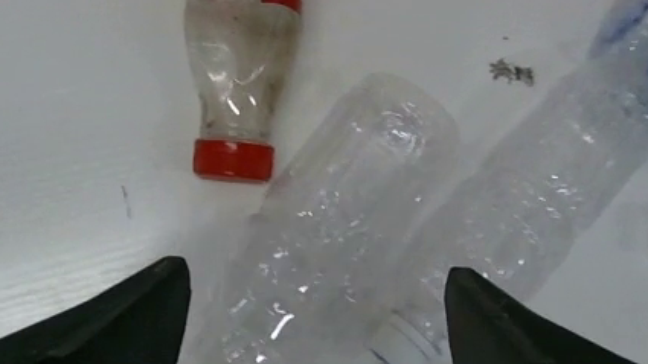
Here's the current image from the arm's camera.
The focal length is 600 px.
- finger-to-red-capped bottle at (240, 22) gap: 18.0 cm
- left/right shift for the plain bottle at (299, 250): left 1.4 cm
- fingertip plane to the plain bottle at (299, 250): 9.1 cm
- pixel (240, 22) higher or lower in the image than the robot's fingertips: higher
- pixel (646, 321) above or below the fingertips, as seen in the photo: below
